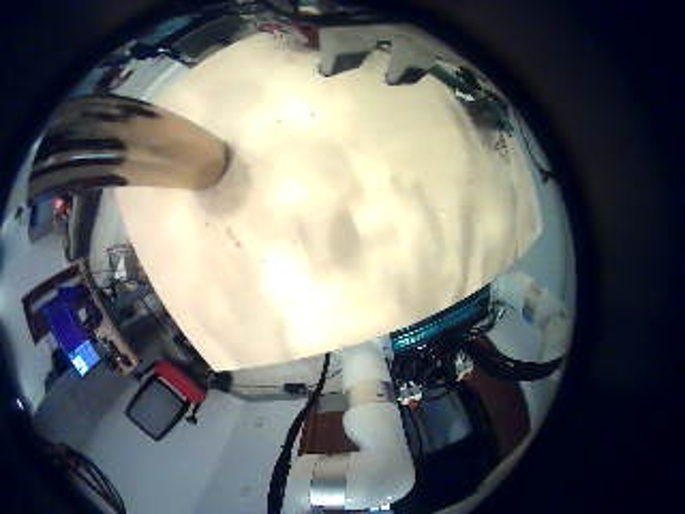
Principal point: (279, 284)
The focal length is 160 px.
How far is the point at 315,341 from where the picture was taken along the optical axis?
0.31m

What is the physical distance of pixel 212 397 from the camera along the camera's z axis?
1581 mm

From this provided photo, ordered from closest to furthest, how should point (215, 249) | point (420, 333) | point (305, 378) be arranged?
1. point (215, 249)
2. point (420, 333)
3. point (305, 378)

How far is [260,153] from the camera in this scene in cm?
20.1

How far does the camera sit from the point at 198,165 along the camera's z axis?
6.63 inches

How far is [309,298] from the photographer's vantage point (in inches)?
10.88

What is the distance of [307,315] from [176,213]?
0.33 metres

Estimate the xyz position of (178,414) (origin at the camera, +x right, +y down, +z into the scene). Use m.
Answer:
(-0.908, 1.132, 0.977)

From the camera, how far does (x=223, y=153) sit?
196mm

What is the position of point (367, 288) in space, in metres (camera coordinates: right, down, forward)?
(0.139, 0.005, 0.246)

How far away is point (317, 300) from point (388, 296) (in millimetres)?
123

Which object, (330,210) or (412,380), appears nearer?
(330,210)

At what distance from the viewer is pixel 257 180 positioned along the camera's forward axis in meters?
0.22

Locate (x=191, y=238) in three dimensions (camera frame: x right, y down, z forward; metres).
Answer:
(-0.181, -0.091, 0.283)

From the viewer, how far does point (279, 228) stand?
0.794ft

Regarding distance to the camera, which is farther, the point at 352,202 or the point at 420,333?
the point at 420,333

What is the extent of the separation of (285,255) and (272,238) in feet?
0.11

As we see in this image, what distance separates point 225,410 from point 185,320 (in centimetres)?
179.3

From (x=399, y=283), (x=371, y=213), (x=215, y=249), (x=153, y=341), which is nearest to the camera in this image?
(x=371, y=213)

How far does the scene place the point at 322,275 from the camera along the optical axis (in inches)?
10.06

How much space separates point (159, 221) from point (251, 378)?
1.70 metres

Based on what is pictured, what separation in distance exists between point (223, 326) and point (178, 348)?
1.82 m

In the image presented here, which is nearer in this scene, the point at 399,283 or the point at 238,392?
the point at 399,283
